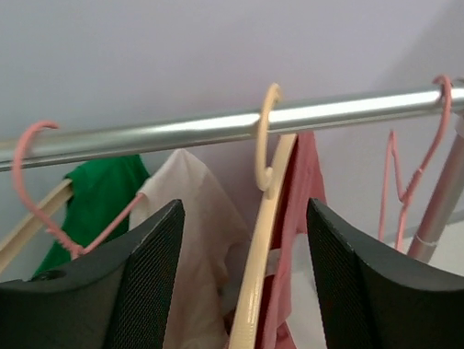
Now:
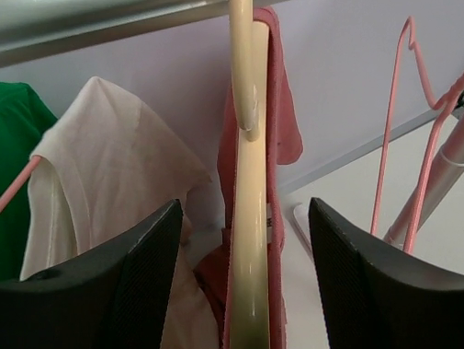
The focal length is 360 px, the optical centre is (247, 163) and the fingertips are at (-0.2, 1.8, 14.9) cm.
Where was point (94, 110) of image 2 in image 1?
[176, 169]
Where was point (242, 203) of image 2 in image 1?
[258, 233]
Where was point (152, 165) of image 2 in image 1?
[206, 216]
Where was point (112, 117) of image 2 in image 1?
[186, 176]
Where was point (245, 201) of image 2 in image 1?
[260, 232]
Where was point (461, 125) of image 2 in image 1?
[428, 212]
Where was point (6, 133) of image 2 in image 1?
[119, 177]
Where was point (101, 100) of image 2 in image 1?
[181, 163]
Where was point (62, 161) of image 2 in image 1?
[153, 200]
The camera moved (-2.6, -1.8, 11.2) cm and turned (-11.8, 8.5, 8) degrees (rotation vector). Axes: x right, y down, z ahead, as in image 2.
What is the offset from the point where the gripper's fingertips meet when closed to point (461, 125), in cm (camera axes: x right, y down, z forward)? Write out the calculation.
Same point in image 1: (428, 212)
Lens distortion: small
Corrected for the turn = (428, 212) rotated by (11.8, -8.5, -8) degrees = (365, 116)
Parallax in x = 365 - 461 = -96 px
Pixels from centre = 365 - 247 = 118 px
Depth = (focal length · move right - pixels from centre · move ahead) / parallax = (360 · (-2.6) - 118 · 11.2) / (-96) = (-936 - 1321.6) / (-96) = -2257.6 / (-96) = 23.5 cm
Right of the camera = (x - centre x) · depth / focal length = (461 - 247) · 23.5 / 360 = 14.0 cm
Down from the camera = (y - centre y) · depth / focal length = (125 - 163) · 23.5 / 360 = -2.5 cm
From the fingertips = (right, down, depth) - fingertips = (14.0, -2.5, 23.5) - (-0.2, 1.8, 14.9) = (14.2, -4.3, 8.6) cm
Would the fingertips close on that exact spot? no
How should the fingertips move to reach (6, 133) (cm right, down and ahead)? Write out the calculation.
Same point in image 1: (119, 177)
Lens distortion: small
Corrected for the turn = (119, 177) rotated by (11.8, -8.5, -8) degrees = (52, 124)
Parallax in x = 52 - 6 = 46 px
Pixels from centre = 52 - 247 = -195 px
Depth = (focal length · move right - pixels from centre · move ahead) / parallax = (360 · (-2.6) - (-195) · 11.2) / 46 = (-936 - (-2184)) / 46 = 1248 / 46 = 27.1 cm
Right of the camera ≈ -18.4 cm
Down from the camera ≈ -2.3 cm
From the fingertips = (right, down, depth) - fingertips = (-18.4, -2.3, 27.1) - (-0.2, 1.8, 14.9) = (-18.2, -4.1, 12.2) cm
Would the fingertips close on that exact spot? no
